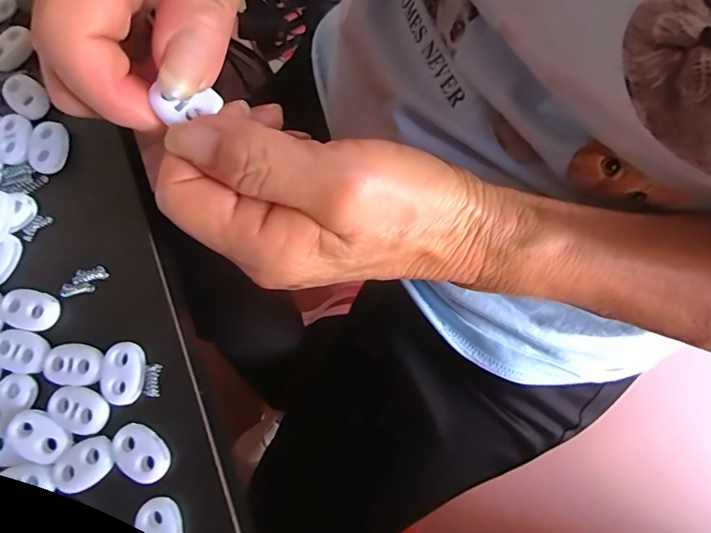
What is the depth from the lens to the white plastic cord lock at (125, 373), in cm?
17.8
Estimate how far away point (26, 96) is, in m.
0.20
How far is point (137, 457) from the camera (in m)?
0.17
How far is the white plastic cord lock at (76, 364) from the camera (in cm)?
17.8
